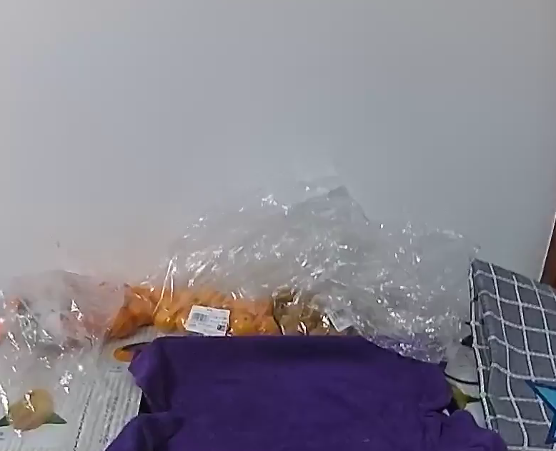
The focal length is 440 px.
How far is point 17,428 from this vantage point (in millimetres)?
372

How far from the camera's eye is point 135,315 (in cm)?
58.7

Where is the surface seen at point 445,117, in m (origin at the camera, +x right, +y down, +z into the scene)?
(0.263, -0.185, 0.659)

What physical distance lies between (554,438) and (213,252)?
503 mm

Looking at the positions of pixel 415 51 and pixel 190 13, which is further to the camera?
pixel 415 51

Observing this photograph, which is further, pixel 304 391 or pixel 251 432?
pixel 304 391

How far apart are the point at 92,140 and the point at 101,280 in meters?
0.221

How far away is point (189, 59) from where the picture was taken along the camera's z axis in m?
0.587

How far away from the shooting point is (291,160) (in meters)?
0.651

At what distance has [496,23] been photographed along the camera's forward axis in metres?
0.618

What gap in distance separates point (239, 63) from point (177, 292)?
336mm

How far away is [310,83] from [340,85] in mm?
44

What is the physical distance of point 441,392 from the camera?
1.442 feet

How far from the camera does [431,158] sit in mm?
677

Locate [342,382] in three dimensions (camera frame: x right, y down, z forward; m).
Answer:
(0.077, 0.183, 0.489)

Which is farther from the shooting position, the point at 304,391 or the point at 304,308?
the point at 304,308

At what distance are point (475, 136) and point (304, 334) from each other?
436 millimetres

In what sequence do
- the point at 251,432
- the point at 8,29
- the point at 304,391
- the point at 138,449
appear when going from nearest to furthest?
the point at 138,449 < the point at 251,432 < the point at 304,391 < the point at 8,29

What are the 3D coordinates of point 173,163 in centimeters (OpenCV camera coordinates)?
(-15.0, -9.4, 62.7)

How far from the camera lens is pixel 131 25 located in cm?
55.8

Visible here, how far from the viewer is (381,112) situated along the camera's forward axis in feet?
2.122

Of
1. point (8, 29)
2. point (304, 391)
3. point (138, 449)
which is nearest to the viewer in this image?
point (138, 449)

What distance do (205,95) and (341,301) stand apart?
1.132ft
